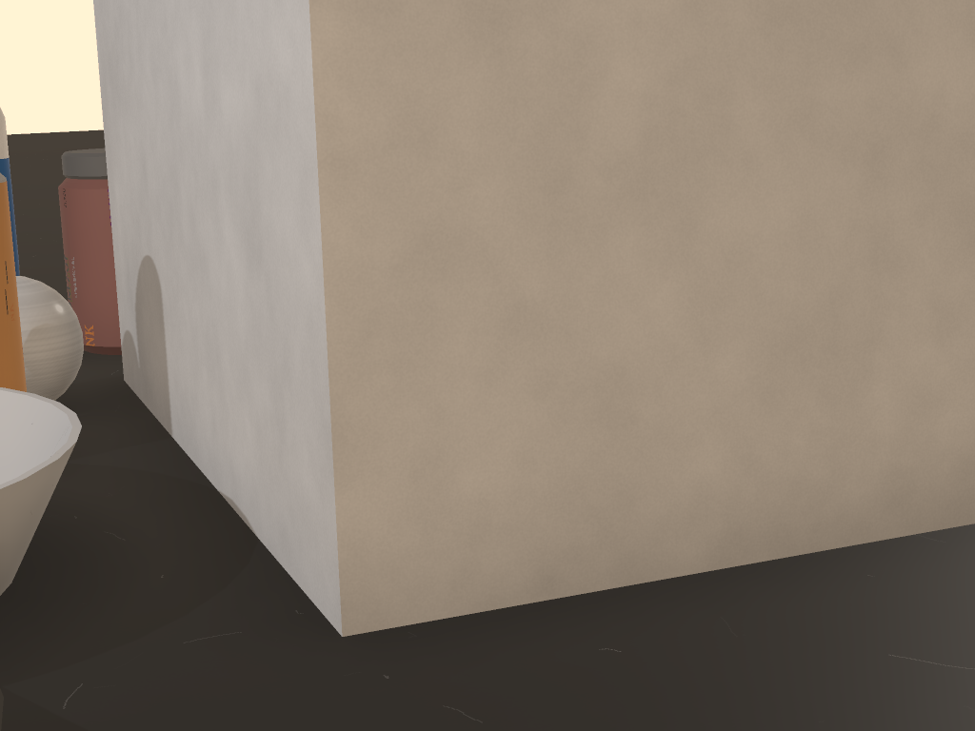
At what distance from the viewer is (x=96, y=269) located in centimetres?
82.6

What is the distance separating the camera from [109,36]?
68.9 centimetres

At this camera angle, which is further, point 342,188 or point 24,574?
point 24,574

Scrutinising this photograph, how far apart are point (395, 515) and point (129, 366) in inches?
14.90

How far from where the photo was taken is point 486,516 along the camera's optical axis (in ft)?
1.36

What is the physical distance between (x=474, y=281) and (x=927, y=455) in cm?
17.4

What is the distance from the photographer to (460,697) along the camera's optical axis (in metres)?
0.36

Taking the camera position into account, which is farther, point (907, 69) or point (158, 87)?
point (158, 87)

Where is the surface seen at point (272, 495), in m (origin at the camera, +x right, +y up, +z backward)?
(-0.070, -0.042, -0.467)

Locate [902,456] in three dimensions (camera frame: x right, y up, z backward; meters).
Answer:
(0.136, -0.030, -0.470)

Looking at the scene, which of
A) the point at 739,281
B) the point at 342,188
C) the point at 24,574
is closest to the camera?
the point at 342,188

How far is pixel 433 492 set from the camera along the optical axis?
0.41m

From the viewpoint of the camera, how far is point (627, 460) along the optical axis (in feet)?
1.41

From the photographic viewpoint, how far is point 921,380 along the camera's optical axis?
18.41 inches

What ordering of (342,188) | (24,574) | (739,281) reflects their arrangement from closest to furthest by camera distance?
1. (342,188)
2. (739,281)
3. (24,574)

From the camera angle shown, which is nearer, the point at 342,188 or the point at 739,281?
the point at 342,188

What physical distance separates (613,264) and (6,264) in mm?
285

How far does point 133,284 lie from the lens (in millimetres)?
700

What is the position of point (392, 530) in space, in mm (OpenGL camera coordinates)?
(-27, -47, -405)

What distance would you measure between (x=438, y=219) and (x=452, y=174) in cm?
1.3

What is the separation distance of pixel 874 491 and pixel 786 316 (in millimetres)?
70

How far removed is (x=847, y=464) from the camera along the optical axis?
0.46 meters

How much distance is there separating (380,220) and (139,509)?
19.8cm
